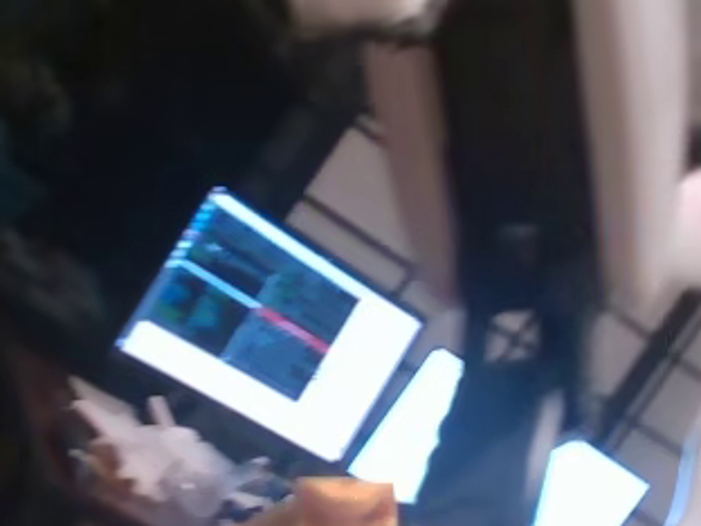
distance from camera to the spot at pixel (120, 421) (metres) = 2.5
camera range to the spot at pixel (88, 39) (metres) = 3.3
the spot at pixel (7, 7) depth (metres) = 3.2
the spot at pixel (151, 111) camera distance (metres) = 3.3
